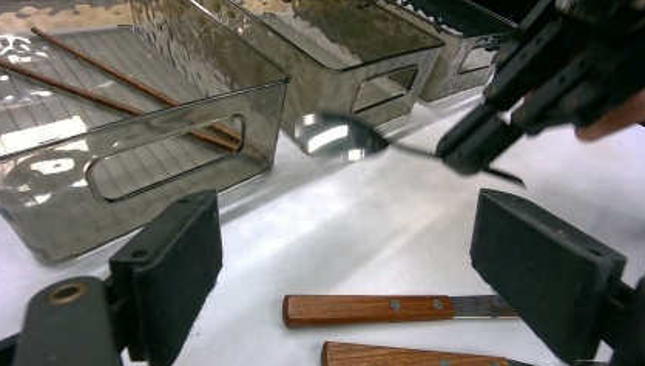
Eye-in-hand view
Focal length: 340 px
depth of the point at column 639, row 221 (mm) = 311
the point at column 351, row 36 depth (from camera) (mm) = 389
depth to the point at column 610, row 264 (mm) = 63
